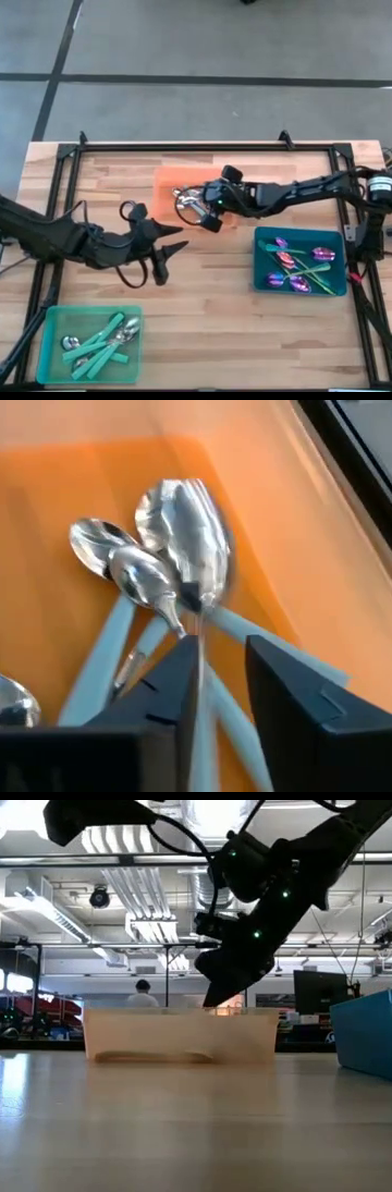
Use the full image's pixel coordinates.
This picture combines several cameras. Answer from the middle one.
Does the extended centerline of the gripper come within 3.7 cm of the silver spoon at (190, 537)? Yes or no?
Yes.
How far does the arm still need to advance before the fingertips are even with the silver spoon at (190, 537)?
7 cm.
